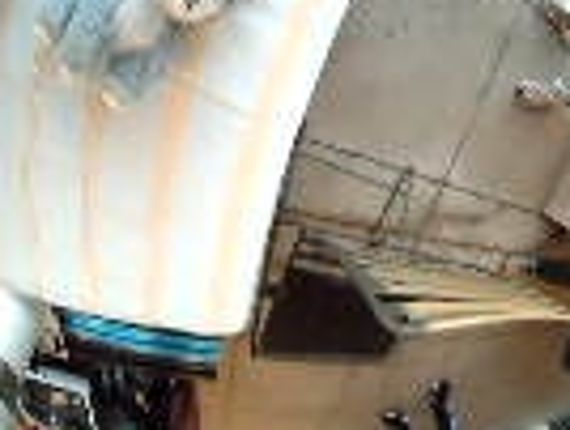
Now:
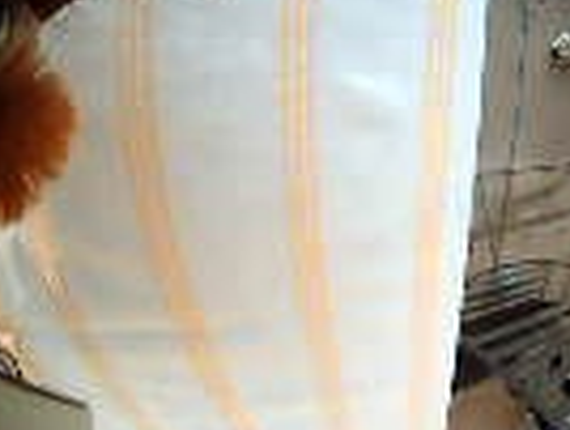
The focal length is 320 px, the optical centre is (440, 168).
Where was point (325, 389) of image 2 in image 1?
[182, 84]
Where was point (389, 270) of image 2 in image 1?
out of view
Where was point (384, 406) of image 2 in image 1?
[215, 153]
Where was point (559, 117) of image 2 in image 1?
[506, 151]
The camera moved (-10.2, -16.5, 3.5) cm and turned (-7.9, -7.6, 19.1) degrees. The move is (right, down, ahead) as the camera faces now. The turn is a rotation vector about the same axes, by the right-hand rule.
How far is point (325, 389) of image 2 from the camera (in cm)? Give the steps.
Match in image 1: (182, 84)
Lens distortion: too large to triangulate
Estimated depth: about 16.9 cm
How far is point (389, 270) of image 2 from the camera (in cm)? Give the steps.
Match in image 1: out of view, so can't triangulate
Estimated depth: about 16.7 cm
